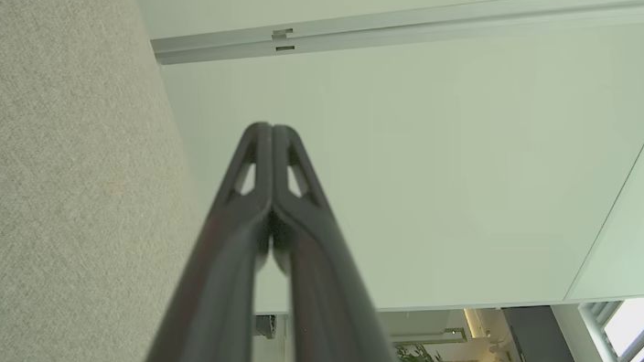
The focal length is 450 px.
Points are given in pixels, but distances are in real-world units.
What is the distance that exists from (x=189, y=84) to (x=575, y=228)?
992mm

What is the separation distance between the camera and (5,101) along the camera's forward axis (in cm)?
19.5

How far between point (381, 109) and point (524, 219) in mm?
516

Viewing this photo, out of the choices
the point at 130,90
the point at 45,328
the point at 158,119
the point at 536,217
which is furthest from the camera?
the point at 536,217

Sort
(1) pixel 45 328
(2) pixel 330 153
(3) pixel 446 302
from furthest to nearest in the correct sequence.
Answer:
(3) pixel 446 302
(2) pixel 330 153
(1) pixel 45 328

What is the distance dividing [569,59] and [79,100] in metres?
0.835

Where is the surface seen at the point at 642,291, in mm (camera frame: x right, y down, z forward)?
(895, 303, 1422)

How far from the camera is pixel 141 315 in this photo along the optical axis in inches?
13.92

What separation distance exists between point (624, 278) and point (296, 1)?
1.245m

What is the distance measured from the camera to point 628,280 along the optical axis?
55.10 inches

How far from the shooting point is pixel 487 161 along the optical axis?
1.005 metres

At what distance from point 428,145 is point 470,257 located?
0.441 metres

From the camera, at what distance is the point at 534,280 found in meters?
1.371

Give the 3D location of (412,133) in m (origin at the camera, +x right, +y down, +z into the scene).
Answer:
(0.178, -0.099, 0.929)

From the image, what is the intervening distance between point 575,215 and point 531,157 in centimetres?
26.0

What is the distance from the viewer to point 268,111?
0.855 meters

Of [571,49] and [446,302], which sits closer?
[571,49]

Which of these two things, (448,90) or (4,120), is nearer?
(4,120)

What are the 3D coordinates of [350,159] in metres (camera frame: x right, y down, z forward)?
(0.059, -0.048, 0.972)

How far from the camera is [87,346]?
275mm

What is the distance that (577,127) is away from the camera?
37.52 inches

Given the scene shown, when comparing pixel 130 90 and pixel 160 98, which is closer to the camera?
pixel 130 90

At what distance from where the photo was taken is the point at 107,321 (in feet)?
0.981
